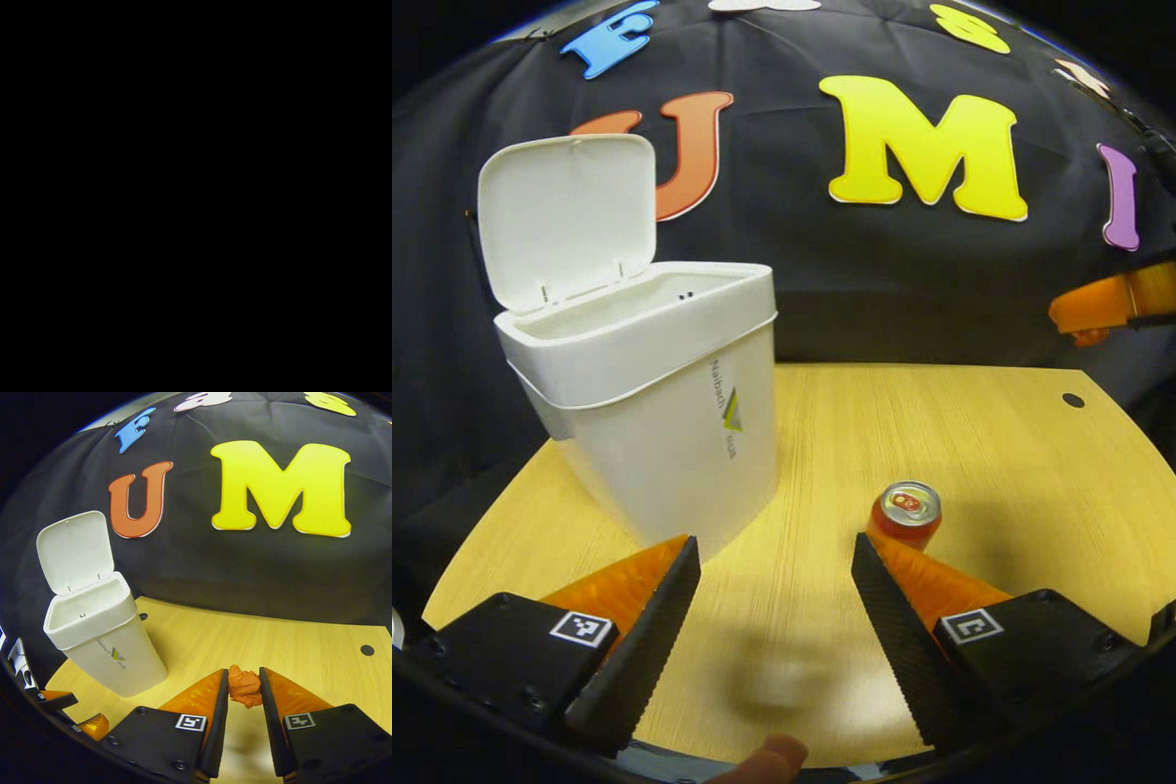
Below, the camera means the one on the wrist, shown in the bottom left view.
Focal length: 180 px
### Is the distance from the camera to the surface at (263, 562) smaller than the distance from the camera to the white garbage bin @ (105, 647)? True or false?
False.

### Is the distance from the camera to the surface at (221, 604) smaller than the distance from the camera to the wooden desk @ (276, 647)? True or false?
False.

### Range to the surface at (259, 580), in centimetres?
Around 48.7 centimetres.

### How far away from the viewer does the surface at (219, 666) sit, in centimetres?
Around 43.0 centimetres.

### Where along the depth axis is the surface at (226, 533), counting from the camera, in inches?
Around 17.9 inches.

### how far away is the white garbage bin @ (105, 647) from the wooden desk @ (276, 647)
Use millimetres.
Around 449 millimetres.

